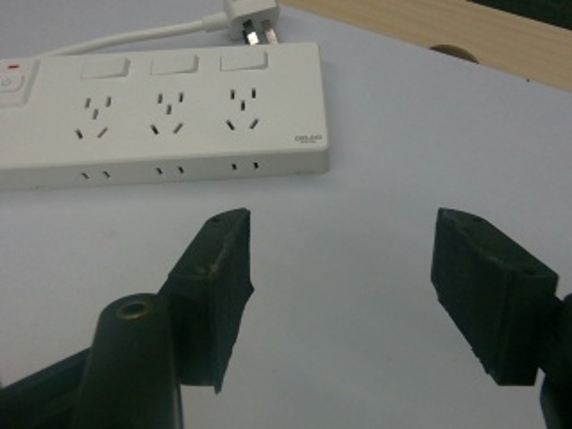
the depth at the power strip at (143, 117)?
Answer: The camera is 232mm from the power strip at (143, 117).
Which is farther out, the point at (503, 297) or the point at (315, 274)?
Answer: The point at (315, 274) is deeper.
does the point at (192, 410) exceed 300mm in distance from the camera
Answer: No
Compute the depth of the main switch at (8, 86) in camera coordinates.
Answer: Looks like 247mm.
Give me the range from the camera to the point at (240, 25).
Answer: Roughly 271mm.
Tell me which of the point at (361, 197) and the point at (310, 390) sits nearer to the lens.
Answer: The point at (310, 390) is nearer the lens.
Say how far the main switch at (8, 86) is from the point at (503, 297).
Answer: My estimate is 292mm.
